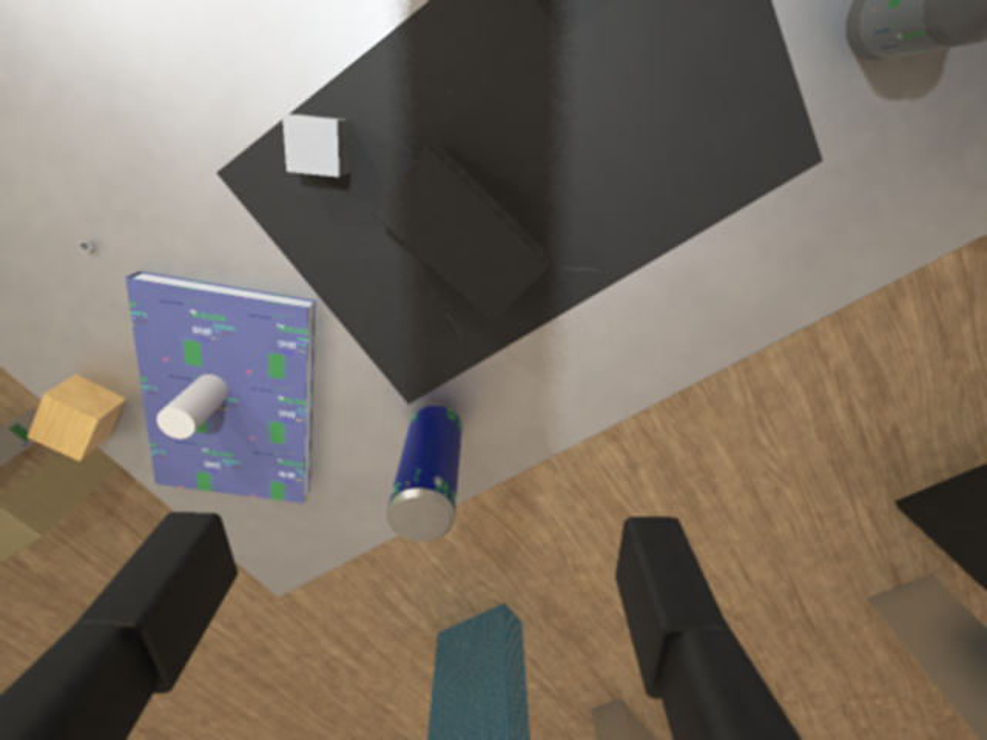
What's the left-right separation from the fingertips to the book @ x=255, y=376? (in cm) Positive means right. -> -20.6
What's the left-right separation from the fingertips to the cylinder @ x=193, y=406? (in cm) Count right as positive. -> -23.7
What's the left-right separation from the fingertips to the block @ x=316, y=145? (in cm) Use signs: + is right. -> -11.4
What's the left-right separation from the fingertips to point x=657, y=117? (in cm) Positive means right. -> +13.7
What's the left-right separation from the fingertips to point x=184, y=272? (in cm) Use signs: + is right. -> -25.7
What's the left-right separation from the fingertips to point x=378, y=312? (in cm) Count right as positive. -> -9.2
